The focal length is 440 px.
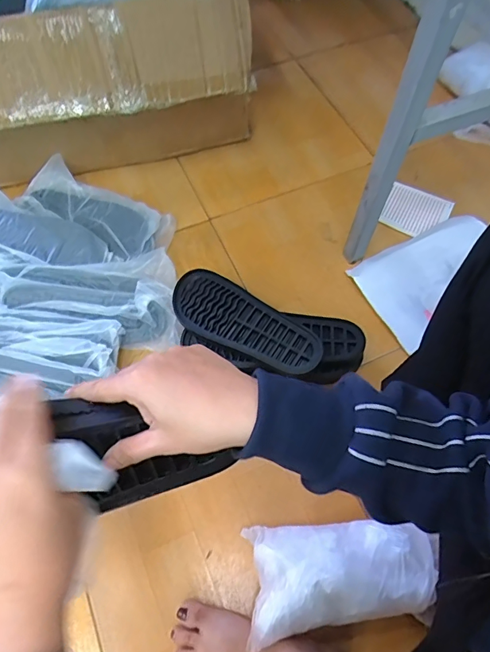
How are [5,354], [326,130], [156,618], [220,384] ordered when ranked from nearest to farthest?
[220,384] < [156,618] < [5,354] < [326,130]

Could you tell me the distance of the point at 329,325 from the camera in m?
0.700

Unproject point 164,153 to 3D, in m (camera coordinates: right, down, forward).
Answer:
(-0.184, -0.394, 1.008)

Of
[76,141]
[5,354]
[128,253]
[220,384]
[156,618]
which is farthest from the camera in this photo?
[76,141]

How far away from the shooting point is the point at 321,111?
1.087 metres

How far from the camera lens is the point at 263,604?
0.532 m

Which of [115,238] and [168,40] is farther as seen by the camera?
[115,238]

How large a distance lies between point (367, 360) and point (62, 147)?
2.437 feet

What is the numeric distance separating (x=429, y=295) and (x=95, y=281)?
22.55 inches

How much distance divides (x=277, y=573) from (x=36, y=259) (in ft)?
2.040

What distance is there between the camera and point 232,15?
2.384 ft

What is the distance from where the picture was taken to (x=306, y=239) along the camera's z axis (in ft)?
2.853

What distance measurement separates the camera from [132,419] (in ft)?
1.108

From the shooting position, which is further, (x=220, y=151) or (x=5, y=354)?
(x=220, y=151)

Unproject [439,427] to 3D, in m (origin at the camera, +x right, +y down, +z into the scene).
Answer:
(0.142, 0.074, 0.321)

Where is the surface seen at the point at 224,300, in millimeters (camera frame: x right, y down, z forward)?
(-33, -41, 715)

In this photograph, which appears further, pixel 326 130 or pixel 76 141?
pixel 326 130

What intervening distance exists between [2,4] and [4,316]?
1.790ft

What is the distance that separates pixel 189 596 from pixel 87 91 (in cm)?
78.6

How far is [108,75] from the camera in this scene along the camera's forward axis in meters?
0.715

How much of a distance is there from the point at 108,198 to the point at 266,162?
348mm

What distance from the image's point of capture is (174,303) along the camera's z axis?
737 mm

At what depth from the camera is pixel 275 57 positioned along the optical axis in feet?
3.853
